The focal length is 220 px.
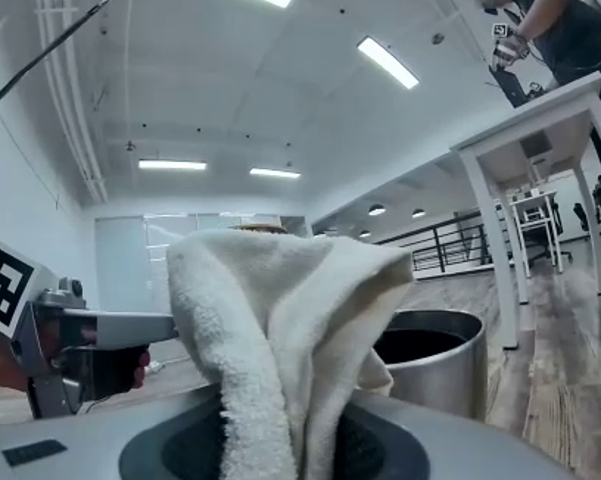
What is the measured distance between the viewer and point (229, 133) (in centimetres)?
439.2

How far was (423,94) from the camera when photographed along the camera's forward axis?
3803 mm

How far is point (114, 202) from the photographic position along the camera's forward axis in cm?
370.8

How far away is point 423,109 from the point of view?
3.863m

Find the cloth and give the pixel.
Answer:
[279, 336]

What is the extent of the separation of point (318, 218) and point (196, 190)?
3.296 metres

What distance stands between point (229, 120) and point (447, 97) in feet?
13.350

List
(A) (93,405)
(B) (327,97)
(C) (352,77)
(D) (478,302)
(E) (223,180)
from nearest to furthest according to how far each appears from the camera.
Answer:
(A) (93,405) < (D) (478,302) < (C) (352,77) < (B) (327,97) < (E) (223,180)

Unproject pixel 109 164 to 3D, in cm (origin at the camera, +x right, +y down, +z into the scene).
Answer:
(-394.1, -175.8, 367.1)

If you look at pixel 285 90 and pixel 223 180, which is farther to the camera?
pixel 223 180

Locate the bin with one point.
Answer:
(436, 351)

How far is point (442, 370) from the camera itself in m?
0.142

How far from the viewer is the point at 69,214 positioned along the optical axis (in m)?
2.665

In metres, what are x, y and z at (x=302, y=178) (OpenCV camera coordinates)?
(0.078, -1.755, 6.372)

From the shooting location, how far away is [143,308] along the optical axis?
3.573 m

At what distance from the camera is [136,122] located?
3265 mm

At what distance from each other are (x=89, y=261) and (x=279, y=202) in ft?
15.365

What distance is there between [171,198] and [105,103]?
2309mm

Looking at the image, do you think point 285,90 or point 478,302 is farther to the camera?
point 285,90
